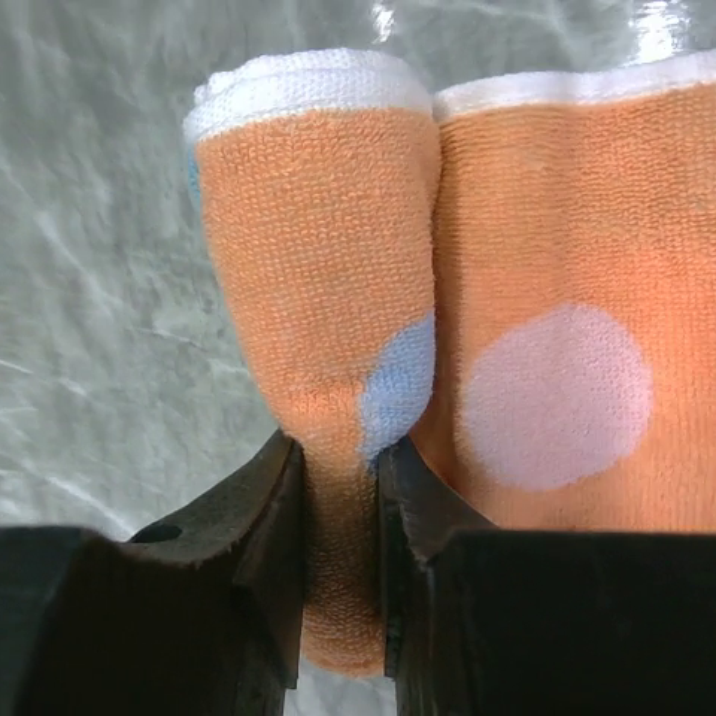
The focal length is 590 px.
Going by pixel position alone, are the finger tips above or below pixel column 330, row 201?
below
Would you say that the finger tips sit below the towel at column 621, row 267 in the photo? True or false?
true
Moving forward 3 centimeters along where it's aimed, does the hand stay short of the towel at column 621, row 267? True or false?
false
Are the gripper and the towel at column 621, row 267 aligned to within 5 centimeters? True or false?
false
